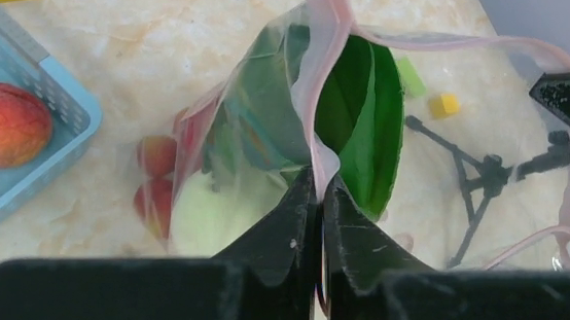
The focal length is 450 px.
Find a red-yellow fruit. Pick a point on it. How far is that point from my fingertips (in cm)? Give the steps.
Where the fingertips would meet: at (318, 184), depth ≈ 14.9 cm
Red-yellow fruit: at (3, 121), depth ≈ 31.9 cm
Ahead = object depth − fingertip depth = 31.9 − 14.9 = 17.0 cm
Right of the fingertips ≈ -22.8 cm
Down from the fingertips ≈ -2.3 cm
Total distance = √(ahead² + right² + down²) = √(17.0² + (-22.8)² + (-2.3)²) = 28.5 cm
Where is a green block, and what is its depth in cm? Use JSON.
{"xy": [418, 84], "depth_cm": 58.1}
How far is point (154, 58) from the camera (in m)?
0.452
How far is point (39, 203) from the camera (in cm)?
36.9
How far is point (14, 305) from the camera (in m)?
0.032
